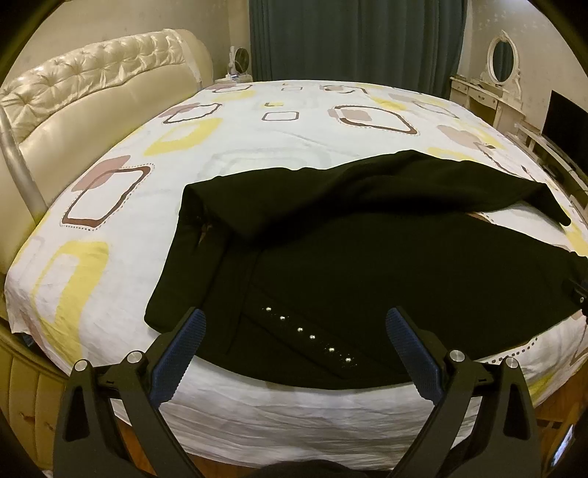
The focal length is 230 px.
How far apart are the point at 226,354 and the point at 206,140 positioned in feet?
1.680

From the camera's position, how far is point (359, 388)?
0.481 ft

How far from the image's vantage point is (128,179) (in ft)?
1.293

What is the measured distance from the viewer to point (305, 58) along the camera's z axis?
202.0 centimetres

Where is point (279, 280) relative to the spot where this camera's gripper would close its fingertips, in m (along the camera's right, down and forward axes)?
(-0.015, -0.002, 0.078)

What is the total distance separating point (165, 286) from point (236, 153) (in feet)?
1.038

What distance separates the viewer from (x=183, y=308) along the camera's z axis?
0.615ft

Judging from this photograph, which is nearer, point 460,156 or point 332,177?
point 332,177

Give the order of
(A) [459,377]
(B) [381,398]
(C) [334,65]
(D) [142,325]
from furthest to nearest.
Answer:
(C) [334,65] > (D) [142,325] > (B) [381,398] > (A) [459,377]

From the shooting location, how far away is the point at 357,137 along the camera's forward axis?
0.462 meters

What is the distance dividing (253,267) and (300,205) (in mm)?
78

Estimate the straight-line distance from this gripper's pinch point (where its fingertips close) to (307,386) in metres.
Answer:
0.073

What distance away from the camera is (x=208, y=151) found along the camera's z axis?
1.451ft

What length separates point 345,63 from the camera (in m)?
2.017

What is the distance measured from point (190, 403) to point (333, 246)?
8.06 inches

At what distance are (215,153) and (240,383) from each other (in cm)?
42.9

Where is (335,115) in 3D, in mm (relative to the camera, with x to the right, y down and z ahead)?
(117, -385, 586)

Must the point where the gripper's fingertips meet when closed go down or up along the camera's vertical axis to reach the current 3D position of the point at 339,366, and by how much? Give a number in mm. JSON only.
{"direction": "down", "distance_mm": 57}

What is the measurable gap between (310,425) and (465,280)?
0.214m

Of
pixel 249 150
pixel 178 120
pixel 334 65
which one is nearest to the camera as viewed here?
pixel 249 150

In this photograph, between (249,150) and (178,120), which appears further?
(178,120)

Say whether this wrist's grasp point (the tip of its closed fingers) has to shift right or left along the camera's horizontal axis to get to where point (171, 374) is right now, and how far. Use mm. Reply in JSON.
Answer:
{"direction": "left", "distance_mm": 47}

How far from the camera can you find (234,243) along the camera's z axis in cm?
24.2

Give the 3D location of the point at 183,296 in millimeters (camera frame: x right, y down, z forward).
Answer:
(-108, 50, 196)

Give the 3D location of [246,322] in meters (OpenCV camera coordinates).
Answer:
(-0.042, 0.065, 0.181)

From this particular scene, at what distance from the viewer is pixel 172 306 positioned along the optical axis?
0.613 feet

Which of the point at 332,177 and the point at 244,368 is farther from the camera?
the point at 332,177
